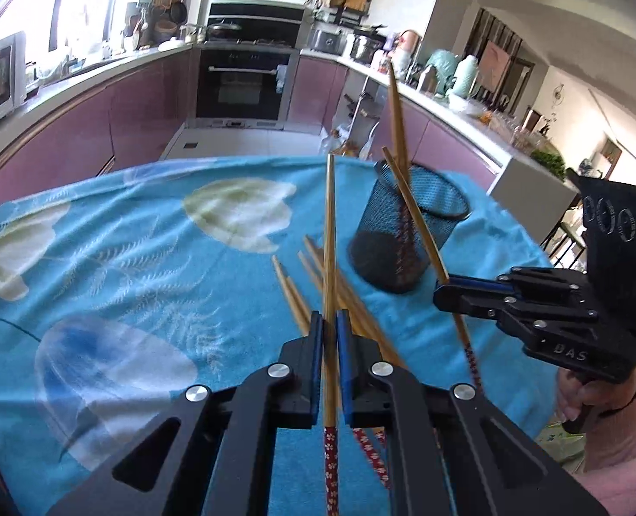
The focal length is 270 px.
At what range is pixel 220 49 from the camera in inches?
59.10

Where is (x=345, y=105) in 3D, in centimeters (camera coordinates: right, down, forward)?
(19.4, -114.1, 175.2)

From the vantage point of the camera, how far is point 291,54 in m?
1.66

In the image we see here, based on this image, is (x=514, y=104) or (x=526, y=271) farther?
(x=514, y=104)

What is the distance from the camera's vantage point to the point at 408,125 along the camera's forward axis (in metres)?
1.00

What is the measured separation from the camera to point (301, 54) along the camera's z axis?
65.72 inches

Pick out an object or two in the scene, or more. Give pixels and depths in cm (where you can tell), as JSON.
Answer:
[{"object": "black mesh cup", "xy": [405, 230]}, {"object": "blue flowered cloth", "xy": [130, 247], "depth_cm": 20.0}, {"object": "wooden chopstick", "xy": [330, 239], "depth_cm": 16.7}, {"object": "oven", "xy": [243, 83], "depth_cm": 177.8}]

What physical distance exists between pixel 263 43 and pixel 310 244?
2.22 meters

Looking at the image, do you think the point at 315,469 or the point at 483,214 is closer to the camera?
the point at 315,469

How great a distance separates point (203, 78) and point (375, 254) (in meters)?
2.25

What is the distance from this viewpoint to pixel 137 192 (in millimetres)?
243

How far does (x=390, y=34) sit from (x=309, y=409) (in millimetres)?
2129

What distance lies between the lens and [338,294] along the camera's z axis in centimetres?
22.2

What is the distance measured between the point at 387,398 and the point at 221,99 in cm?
239.2

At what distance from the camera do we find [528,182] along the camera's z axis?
0.60 meters

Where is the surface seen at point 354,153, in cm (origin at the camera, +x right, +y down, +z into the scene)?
(22.6, -65.3, 156.9)

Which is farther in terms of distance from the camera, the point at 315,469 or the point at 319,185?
the point at 319,185

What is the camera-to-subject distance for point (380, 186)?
0.20 meters
